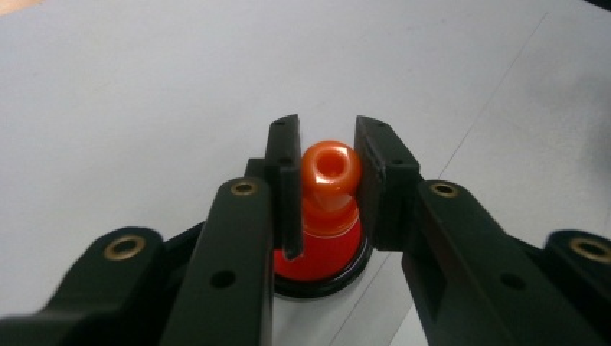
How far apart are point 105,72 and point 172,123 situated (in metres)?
0.062

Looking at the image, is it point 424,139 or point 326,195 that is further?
point 424,139

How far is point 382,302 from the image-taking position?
14.5 cm

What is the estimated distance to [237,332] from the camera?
0.043m

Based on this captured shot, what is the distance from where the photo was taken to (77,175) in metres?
0.159

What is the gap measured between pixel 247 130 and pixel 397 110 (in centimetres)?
10.2

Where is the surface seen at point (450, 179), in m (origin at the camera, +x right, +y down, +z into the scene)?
(0.087, 0.004, 0.187)

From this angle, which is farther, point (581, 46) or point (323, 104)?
point (581, 46)

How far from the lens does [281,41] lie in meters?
0.237

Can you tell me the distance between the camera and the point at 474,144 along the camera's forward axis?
20.5 centimetres

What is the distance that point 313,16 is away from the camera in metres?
0.260

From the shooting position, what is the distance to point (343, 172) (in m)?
0.096

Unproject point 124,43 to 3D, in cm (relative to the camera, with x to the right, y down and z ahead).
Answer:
(-12.5, -8.9, 21.4)

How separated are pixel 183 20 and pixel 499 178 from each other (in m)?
0.247

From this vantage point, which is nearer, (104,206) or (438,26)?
(104,206)

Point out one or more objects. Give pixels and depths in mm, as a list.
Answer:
- orange stamp (329,173): 98 mm

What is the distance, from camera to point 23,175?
155 mm

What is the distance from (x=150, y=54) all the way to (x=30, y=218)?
4.91 inches
